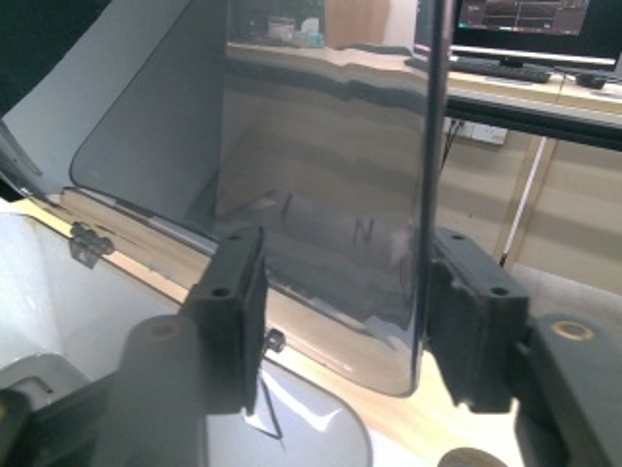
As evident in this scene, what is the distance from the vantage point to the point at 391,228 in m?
0.090

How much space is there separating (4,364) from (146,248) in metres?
0.164

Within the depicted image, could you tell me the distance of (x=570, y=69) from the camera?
1299mm

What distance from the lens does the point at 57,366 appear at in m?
0.256

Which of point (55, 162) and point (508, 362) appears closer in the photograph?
point (508, 362)

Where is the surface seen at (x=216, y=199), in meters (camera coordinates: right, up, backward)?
(-0.030, 0.011, -0.134)

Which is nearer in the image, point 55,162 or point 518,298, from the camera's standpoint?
point 518,298

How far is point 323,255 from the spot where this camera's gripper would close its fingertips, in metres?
0.010

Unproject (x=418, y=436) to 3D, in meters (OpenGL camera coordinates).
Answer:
(0.067, -0.126, -0.261)

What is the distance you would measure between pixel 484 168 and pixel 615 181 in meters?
0.314

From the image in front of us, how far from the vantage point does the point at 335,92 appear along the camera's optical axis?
0.089 m

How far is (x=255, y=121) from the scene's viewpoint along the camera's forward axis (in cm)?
10.8

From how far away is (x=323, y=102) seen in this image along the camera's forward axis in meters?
0.092

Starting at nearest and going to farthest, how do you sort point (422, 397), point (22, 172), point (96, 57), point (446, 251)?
point (446, 251), point (96, 57), point (22, 172), point (422, 397)

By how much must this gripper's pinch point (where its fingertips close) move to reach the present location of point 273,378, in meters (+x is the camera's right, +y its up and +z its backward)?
(-0.020, -0.042, -0.027)

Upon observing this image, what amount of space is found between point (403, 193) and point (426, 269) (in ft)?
0.053

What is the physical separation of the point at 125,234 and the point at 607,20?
4.959 feet

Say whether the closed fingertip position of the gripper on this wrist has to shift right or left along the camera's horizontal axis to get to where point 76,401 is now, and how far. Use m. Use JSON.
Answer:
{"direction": "left", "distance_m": 0.041}

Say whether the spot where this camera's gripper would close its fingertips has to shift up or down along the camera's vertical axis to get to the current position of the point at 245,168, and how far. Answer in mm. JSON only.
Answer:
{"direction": "up", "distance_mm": 25}

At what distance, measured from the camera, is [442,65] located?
0.075 m

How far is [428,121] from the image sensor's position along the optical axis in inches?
3.13

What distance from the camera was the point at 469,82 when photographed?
112.5 cm

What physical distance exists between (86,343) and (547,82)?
1364 mm

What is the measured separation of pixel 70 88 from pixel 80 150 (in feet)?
0.082

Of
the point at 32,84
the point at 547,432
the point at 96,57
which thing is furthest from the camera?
the point at 32,84

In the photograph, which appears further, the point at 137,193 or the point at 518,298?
the point at 137,193

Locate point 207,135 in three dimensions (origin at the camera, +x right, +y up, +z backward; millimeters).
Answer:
(-31, 30, -127)
